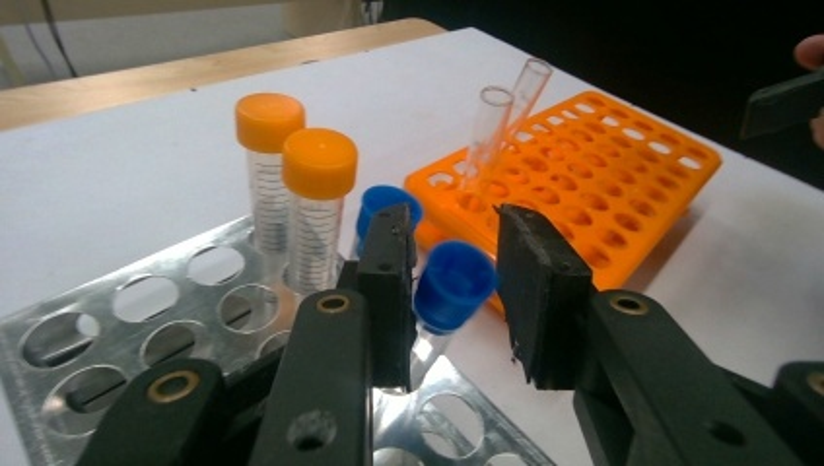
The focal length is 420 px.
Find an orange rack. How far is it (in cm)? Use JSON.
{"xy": [595, 166], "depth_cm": 28.6}
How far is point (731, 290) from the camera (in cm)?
28.9
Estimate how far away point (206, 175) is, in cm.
29.0
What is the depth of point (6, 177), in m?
0.26
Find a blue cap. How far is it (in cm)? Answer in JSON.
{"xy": [459, 278], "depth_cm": 8.3}
